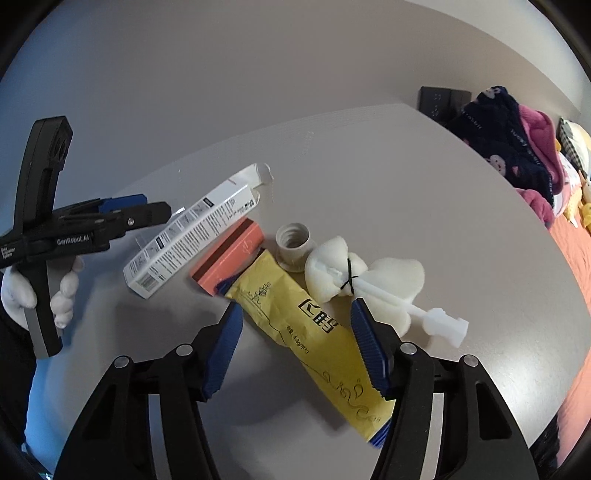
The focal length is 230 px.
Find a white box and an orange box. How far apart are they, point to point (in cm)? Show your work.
White box: at (192, 229), depth: about 17.6 cm
Orange box: at (229, 258), depth: about 16.4 cm
Offset in the image plane: about 4.4 cm
Depth offset = 17.6 - 16.4 = 1.2 cm
Total distance = sqrt(offset in the image plane^2 + depth offset^2) = sqrt(4.4^2 + 1.2^2) = 4.6 cm
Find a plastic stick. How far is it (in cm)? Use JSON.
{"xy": [391, 297], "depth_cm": 12.0}
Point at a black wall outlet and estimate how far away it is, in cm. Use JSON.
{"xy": [443, 99], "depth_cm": 32.0}
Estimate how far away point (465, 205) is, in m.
0.179
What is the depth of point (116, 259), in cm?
20.9
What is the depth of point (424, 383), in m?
0.054
